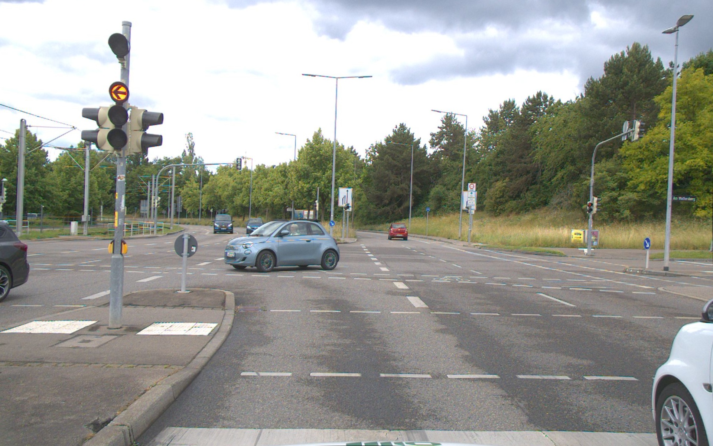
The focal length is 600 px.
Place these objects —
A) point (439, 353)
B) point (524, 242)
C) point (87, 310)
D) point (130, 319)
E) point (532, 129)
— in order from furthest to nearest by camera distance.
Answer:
point (532, 129) > point (524, 242) > point (87, 310) > point (130, 319) > point (439, 353)

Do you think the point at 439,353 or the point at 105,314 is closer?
the point at 439,353

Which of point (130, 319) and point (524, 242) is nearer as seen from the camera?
point (130, 319)

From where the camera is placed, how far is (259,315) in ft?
31.8

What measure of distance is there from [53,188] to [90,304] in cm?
6631

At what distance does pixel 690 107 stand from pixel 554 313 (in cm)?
4598

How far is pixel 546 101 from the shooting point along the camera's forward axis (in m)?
69.8

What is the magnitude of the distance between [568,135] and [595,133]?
10.7 metres

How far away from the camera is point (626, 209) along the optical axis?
1881 inches

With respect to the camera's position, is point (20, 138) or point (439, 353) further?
point (20, 138)

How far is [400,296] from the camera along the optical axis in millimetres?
12340

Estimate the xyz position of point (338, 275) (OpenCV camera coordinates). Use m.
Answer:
(-0.65, 1.50, 16.67)

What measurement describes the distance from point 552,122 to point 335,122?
26.4m

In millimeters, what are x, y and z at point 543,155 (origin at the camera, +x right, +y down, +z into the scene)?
(19337, -6452, 64108)

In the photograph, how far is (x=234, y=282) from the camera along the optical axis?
14294mm

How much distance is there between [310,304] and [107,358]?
4830mm

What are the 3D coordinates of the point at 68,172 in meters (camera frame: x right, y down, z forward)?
(-37.42, -5.67, 76.43)

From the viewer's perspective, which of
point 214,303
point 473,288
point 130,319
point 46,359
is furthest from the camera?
point 473,288

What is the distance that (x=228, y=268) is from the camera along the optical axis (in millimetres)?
18821

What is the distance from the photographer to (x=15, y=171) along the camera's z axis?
67522 millimetres

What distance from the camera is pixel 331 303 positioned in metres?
11.1

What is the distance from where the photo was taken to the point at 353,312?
32.7 ft

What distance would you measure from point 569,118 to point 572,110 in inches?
307
